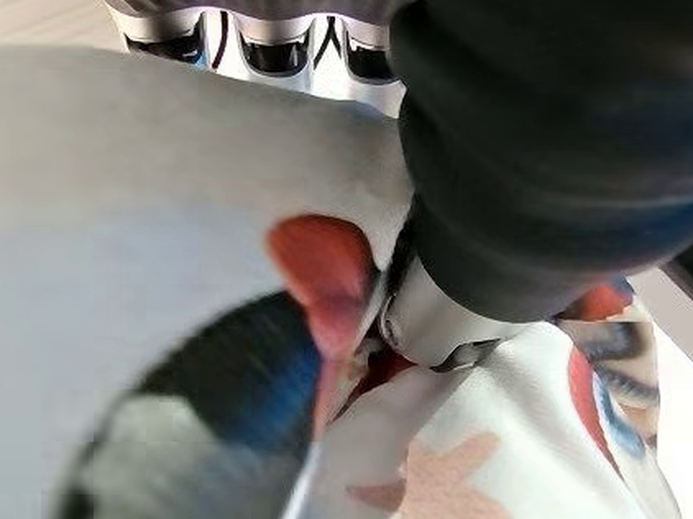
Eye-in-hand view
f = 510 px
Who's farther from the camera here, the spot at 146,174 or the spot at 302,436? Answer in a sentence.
From the camera's viewpoint, the farther of the spot at 146,174 and the spot at 302,436 is the spot at 146,174.

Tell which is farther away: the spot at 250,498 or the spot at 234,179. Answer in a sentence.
Of the spot at 250,498 and the spot at 234,179, the one with the larger depth is the spot at 234,179.

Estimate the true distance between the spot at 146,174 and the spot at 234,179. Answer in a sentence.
In the real scene, the spot at 146,174 and the spot at 234,179 are separated by 2.0 centimetres, point to point.

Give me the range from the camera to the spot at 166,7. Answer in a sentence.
Judging by eye, the spot at 166,7 is 8.8 centimetres from the camera.

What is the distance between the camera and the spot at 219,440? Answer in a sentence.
The spot at 219,440 appears at a camera distance of 7.9 centimetres.

